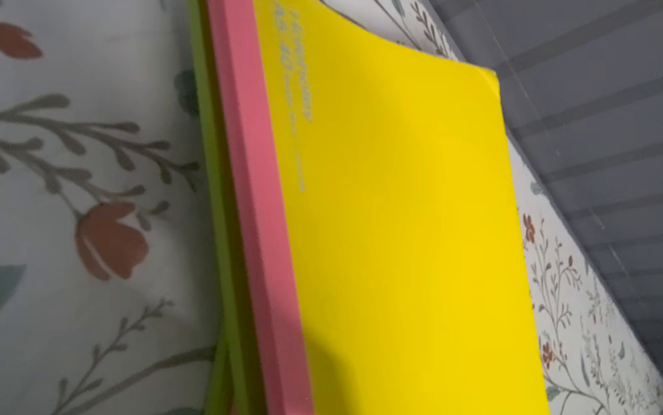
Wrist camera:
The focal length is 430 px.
**Question:** How far is the spot at pixel 281,322 from me, looking through this camera? (in cm) Leave out the unit.
**Answer:** 9.4

**Question:** Find the depth of the top closed yellow notebook at 409,256. (in cm) Leave out the unit.
**Answer:** 13.8

**Question:** Is the camera closer to the spot at pixel 436,67 than to the spot at pixel 418,384? (Y/N)
**Answer:** N

**Question:** What's the depth of the spot at pixel 420,100 in this frame? (in cm) Leave out the unit.
**Answer:** 16.3

